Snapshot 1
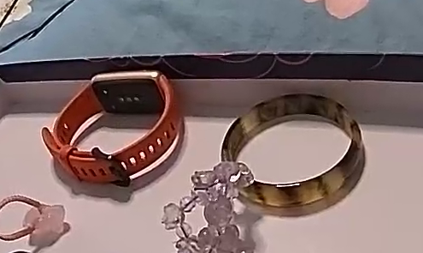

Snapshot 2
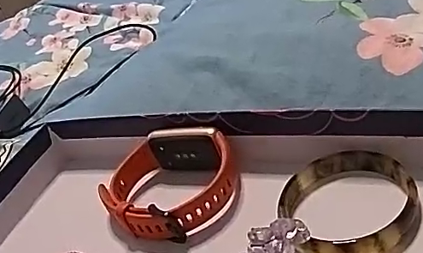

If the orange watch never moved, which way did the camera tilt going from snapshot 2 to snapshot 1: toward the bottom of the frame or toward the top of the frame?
toward the bottom of the frame

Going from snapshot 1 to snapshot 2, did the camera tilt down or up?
up

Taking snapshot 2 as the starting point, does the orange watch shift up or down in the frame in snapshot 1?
up

